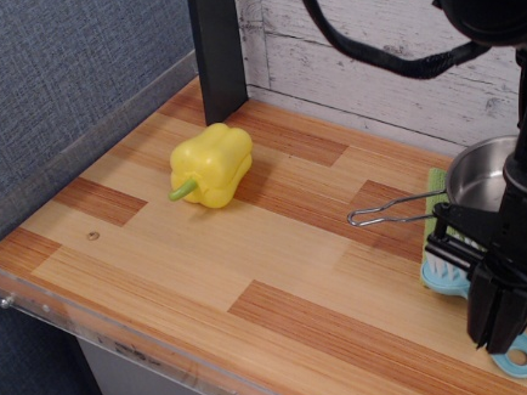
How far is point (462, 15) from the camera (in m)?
0.237
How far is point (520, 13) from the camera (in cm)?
22.5
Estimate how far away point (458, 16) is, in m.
0.238
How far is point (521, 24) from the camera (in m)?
0.232
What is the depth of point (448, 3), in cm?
24.0
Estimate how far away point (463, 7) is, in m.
0.237
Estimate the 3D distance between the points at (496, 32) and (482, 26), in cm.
0.6
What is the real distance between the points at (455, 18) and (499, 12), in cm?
1.6
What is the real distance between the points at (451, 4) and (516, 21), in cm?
2.3
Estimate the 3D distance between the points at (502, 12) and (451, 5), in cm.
2.1
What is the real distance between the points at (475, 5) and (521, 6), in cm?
1.6
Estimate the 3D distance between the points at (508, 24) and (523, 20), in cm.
0.5
